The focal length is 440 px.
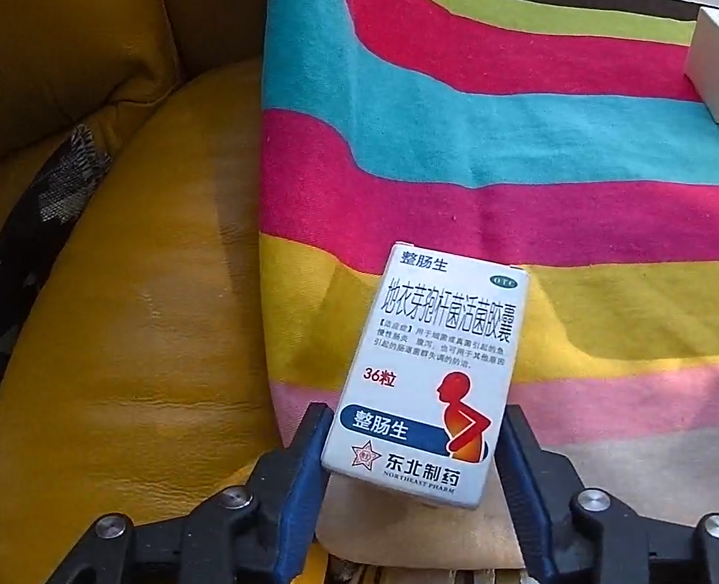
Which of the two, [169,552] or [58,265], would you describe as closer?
[169,552]

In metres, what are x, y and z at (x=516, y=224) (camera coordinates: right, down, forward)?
(0.063, -0.028, 0.168)

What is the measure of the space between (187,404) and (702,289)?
0.200m

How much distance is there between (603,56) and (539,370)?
0.656 ft

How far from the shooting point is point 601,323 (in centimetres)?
14.2

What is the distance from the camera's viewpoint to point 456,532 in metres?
0.124

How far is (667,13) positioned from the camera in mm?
224

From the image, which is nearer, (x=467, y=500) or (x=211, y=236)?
(x=467, y=500)

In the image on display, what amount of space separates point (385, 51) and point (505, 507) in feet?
0.653

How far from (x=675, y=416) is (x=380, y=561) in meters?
0.114

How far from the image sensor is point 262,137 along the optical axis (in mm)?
144

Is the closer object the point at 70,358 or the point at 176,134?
the point at 70,358

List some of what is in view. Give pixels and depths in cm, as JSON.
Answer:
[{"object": "striped cloth", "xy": [492, 106], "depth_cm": 20.2}, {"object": "medicine box", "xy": [431, 370], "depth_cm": 10.5}]

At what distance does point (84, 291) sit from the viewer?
0.176 metres

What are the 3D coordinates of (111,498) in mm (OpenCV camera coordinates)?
(-88, 70, 124)

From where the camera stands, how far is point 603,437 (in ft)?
0.406

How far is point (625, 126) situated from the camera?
7.07 inches

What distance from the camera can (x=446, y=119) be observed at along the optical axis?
0.639ft
